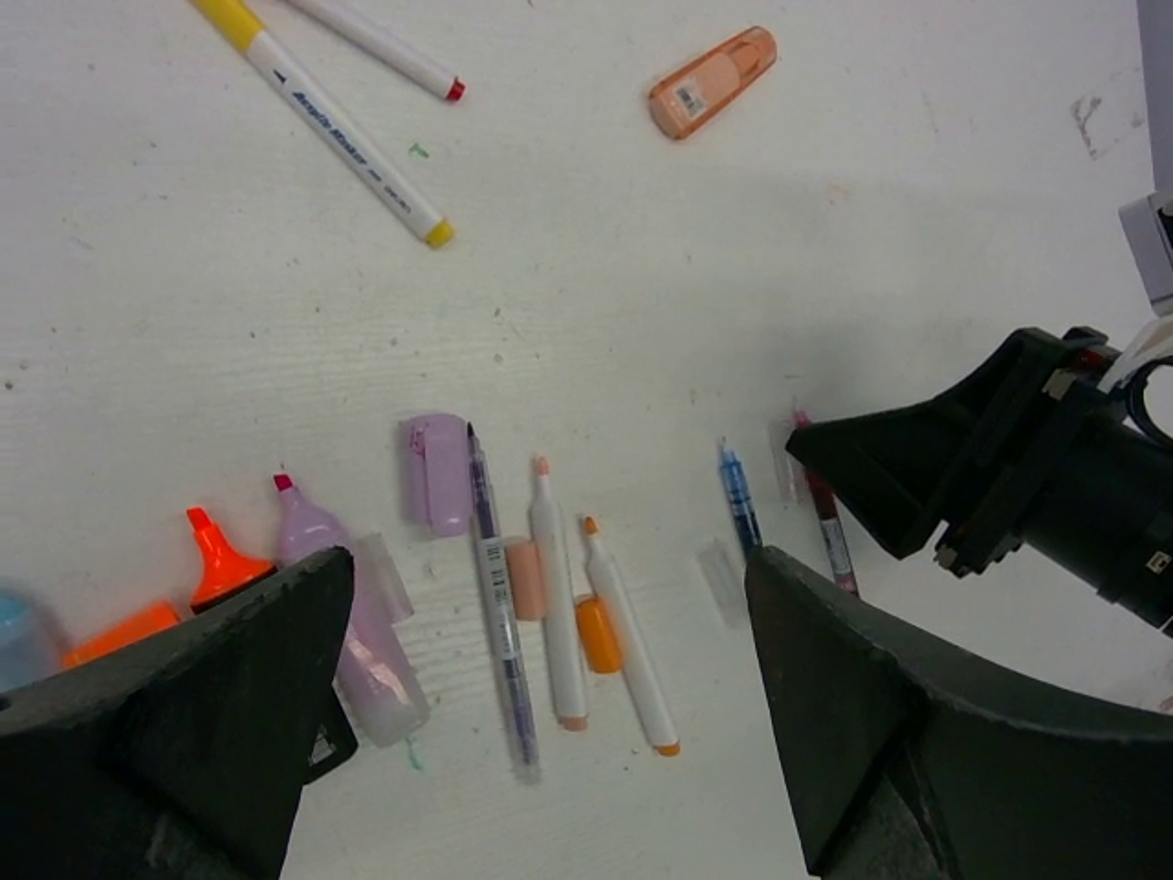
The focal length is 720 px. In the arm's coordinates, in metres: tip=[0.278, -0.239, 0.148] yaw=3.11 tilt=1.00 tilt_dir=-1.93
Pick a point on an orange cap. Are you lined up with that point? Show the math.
Orange cap: pixel (156, 613)
Where the gripper would land, going straight down: (409, 534)
Offset right in the image ≈ -0.081 m
Offset up in the image ≈ -0.024 m
Image right, in the arm's axes = (cos(yaw), sin(yaw)) = (cos(3.11), sin(3.11)) = (-1.000, 0.032)
Image up, in the arm's axes = (-sin(yaw), cos(yaw)) = (-0.032, -1.000)
Move = offset right × image right + offset up × image up = -0.081 × (-1.000, 0.032) + (-0.024) × (-0.032, -1.000) = (0.082, 0.021) m
Goal = tip + move = (0.278, -0.239) + (0.082, 0.021) = (0.360, -0.218) m
Distance to move = √(0.082² + 0.021²) = 0.085 m
Lined up (within 0.02 m)? 0.085 ≥ 0.02, so no
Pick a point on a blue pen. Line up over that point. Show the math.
Blue pen: pixel (735, 481)
Where the gripper would land, going straight down: (409, 534)
Offset right in the image ≈ 0.151 m
Offset up in the image ≈ 0.022 m
Image right, in the arm's axes = (cos(yaw), sin(yaw)) = (cos(3.11), sin(3.11)) = (-1.000, 0.032)
Image up, in the arm's axes = (-sin(yaw), cos(yaw)) = (-0.032, -1.000)
Move = offset right × image right + offset up × image up = 0.151 × (-1.000, 0.032) + 0.022 × (-0.032, -1.000) = (-0.152, -0.017) m
Goal = tip + move = (0.278, -0.239) + (-0.152, -0.017) = (0.126, -0.256) m
Distance to move = √((-0.152)² + (-0.017)²) = 0.153 m
Lined up already (within 0.02 m)? 0.153 ≥ 0.02, so no
